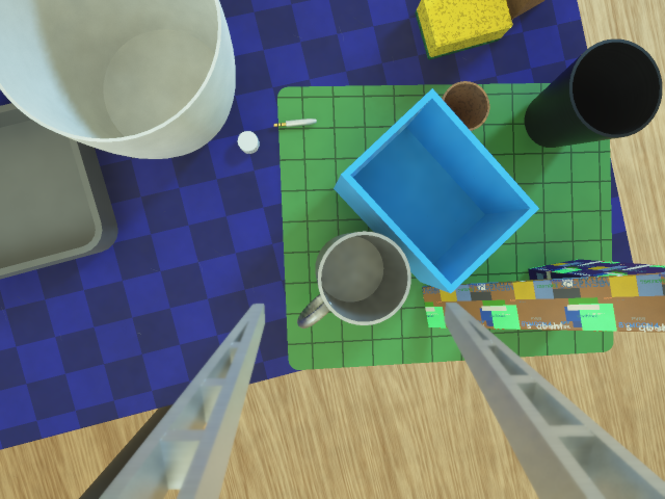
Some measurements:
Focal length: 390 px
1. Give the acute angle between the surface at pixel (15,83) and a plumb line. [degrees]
1
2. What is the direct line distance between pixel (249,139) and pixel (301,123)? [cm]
6.1
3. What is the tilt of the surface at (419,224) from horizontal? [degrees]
0
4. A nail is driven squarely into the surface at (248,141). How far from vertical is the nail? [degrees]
0
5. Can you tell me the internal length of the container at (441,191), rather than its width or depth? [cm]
13.6
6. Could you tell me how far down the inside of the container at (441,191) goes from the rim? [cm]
9.3
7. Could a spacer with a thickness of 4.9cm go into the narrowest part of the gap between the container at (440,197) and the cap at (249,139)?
Yes
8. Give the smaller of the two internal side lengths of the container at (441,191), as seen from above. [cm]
10.2
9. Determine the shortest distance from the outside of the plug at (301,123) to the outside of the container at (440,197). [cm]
6.7
